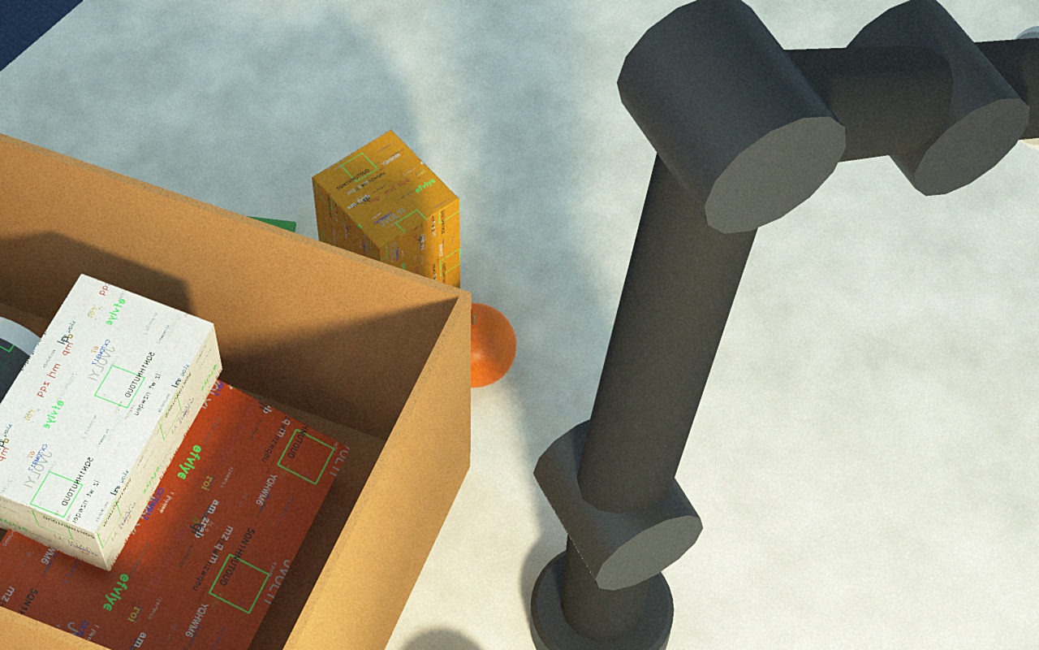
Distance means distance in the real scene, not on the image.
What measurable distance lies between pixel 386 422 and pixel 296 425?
0.244ft

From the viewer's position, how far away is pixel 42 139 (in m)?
1.490

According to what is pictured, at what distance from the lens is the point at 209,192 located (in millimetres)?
1465

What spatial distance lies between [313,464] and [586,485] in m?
0.259

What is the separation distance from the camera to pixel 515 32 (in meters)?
1.566

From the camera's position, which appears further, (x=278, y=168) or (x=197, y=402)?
(x=278, y=168)

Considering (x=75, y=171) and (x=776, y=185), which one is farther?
(x=75, y=171)

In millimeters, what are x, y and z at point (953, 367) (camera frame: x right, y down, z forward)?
(326, 32, 1390)

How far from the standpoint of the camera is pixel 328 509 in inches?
51.51

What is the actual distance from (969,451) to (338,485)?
45.9 cm

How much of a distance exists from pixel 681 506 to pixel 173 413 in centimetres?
33.7

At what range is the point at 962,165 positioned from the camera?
3.287 feet

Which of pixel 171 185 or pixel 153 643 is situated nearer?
pixel 153 643

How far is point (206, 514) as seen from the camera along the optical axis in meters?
1.224

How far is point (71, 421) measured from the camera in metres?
1.161

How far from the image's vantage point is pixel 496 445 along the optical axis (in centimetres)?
134.4

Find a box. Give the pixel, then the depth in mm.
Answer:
[100, 418], 1163 mm

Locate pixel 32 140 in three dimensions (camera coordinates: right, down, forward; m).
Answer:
(-0.392, -0.149, 1.489)
